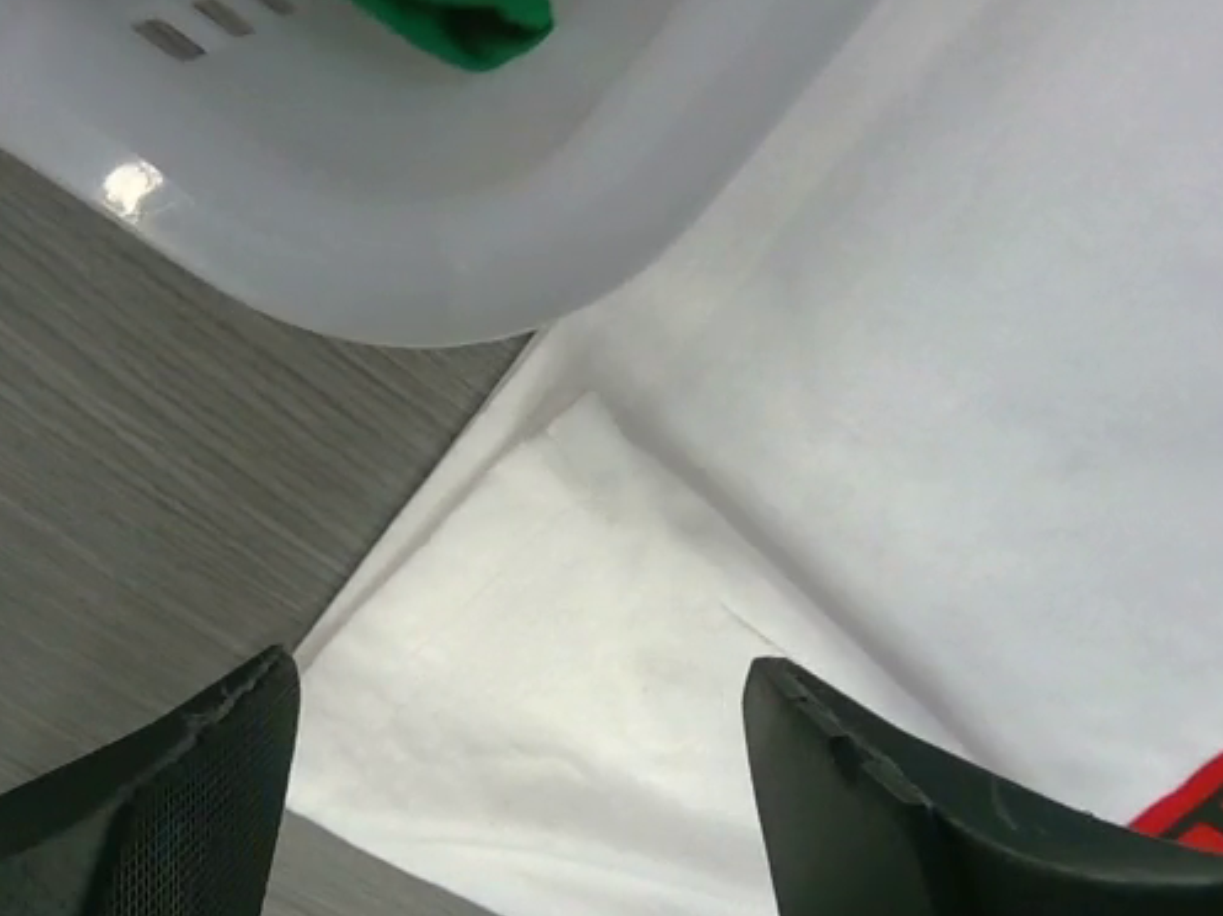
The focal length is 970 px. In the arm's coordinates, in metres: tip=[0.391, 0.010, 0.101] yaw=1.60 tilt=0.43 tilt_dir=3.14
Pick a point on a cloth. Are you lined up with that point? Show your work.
Cloth: pixel (468, 11)
Where the gripper would land: (526, 475)
Offset right in the picture ≈ -0.007 m
Offset up in the picture ≈ 0.089 m
Picture right, in the arm's axes = (cos(yaw), sin(yaw)) = (cos(1.60), sin(1.60)) = (-0.029, 1.000)
Picture up, in the arm's axes = (-sin(yaw), cos(yaw)) = (-1.000, -0.029)
Move = offset right × picture right + offset up × picture up = -0.007 × (-0.029, 1.000) + 0.089 × (-1.000, -0.029) = (-0.089, -0.010) m
Target = tip + move = (0.391, 0.010) + (-0.089, -0.010) = (0.302, 0.000) m
Distance to move = √((-0.089)² + (-0.010)²) = 0.090 m
Lined up (within 0.02 m)? 0.090 ≥ 0.02, so no
